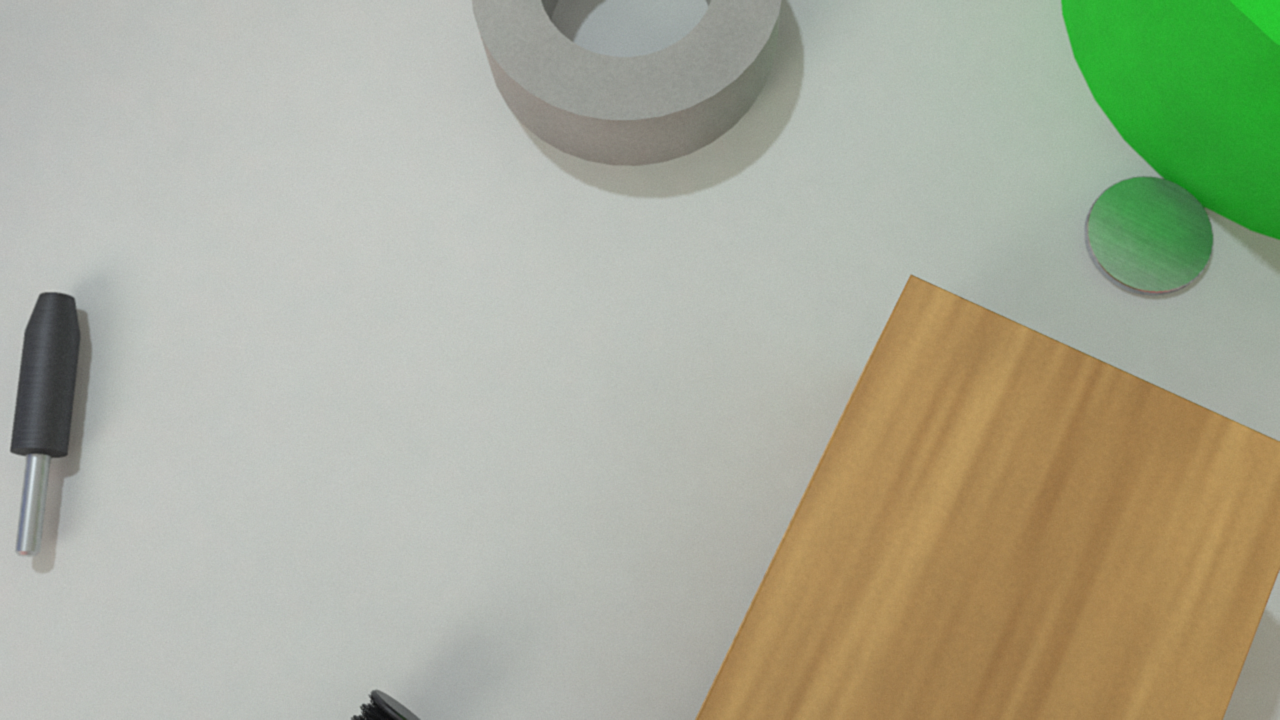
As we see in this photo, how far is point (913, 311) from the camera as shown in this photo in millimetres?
176

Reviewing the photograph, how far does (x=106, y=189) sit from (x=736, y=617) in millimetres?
143

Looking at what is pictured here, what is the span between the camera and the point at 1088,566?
0.544 feet

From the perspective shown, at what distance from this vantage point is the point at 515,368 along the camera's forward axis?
22.9 cm

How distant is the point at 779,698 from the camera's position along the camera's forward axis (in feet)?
0.534

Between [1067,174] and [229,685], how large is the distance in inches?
6.89

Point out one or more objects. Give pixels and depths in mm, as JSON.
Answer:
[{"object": "coin", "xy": [1148, 235], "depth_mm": 229}]

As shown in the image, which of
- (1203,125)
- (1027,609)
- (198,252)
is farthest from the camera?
(198,252)

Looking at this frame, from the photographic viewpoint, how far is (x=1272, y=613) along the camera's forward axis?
0.213 m

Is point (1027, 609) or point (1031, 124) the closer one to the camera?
point (1027, 609)

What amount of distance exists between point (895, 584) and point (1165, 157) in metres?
0.110

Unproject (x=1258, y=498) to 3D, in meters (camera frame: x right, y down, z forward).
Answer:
(0.082, 0.018, 0.167)

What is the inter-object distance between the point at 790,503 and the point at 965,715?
0.064 metres

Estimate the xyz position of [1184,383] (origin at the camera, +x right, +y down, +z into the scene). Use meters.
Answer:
(0.096, 0.004, 0.224)

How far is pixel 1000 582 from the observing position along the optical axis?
0.166 meters

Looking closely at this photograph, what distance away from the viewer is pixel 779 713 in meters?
0.162

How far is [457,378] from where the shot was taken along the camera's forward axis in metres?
0.229

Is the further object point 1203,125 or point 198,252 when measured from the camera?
point 198,252
